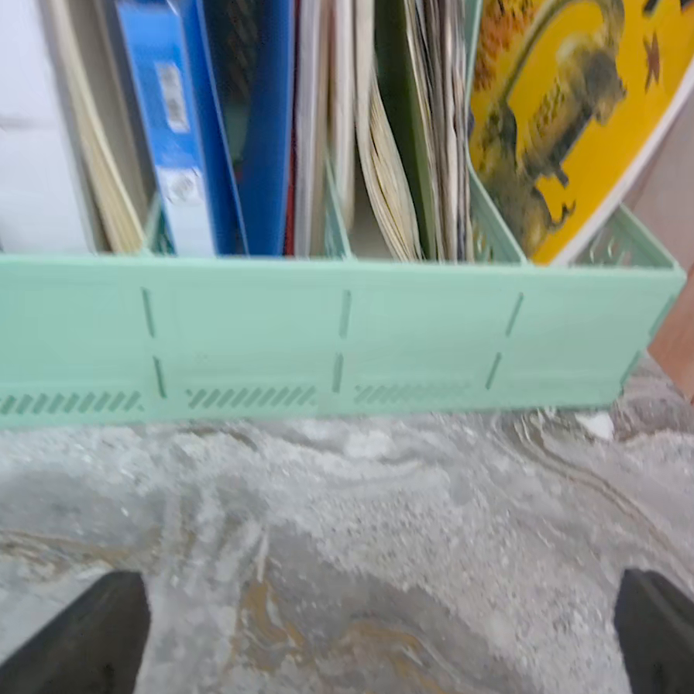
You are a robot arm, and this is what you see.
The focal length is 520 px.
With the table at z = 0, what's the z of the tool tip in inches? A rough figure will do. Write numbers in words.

Five inches

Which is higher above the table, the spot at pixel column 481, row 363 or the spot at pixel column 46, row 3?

The spot at pixel column 46, row 3

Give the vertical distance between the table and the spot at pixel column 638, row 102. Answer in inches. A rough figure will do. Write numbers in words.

Six inches

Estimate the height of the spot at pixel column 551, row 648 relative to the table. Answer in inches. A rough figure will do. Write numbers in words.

Zero inches

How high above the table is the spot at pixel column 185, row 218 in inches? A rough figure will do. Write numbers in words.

Four inches

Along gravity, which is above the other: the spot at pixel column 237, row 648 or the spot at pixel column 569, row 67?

The spot at pixel column 569, row 67

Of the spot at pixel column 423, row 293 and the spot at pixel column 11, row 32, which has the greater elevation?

The spot at pixel column 11, row 32

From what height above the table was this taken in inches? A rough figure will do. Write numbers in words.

Eight inches

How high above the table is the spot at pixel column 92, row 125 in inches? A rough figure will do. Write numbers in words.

Five inches

